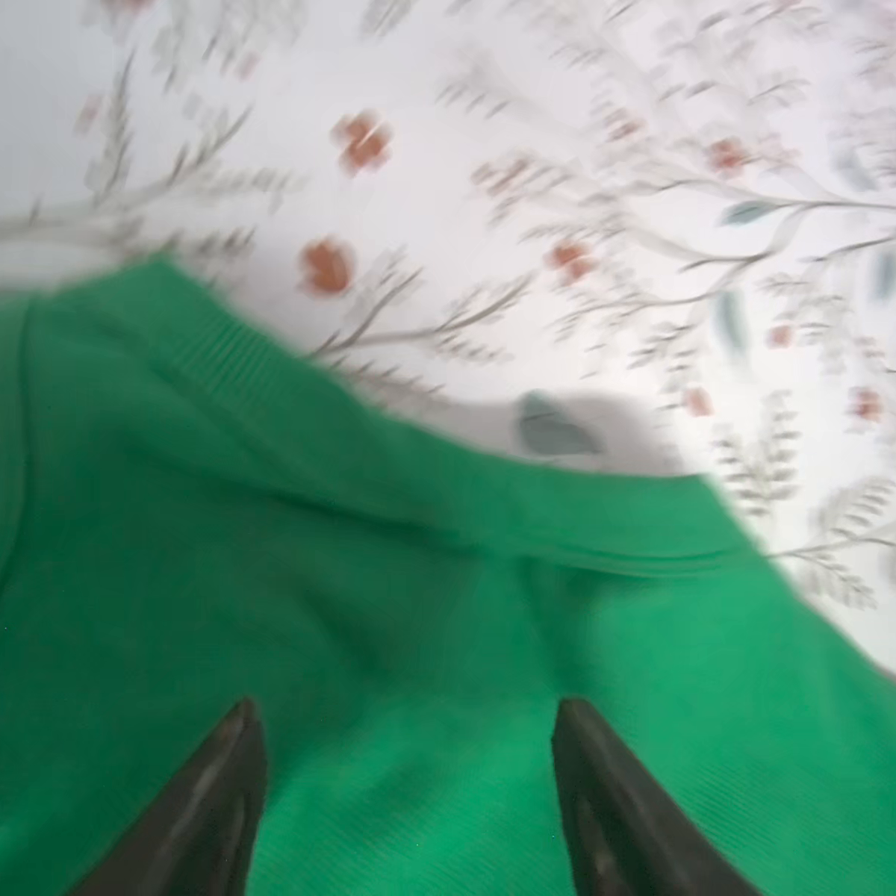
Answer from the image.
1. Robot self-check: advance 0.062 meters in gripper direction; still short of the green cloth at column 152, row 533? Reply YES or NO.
NO
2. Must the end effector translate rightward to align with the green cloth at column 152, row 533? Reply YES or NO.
NO
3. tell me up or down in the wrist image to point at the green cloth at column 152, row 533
up
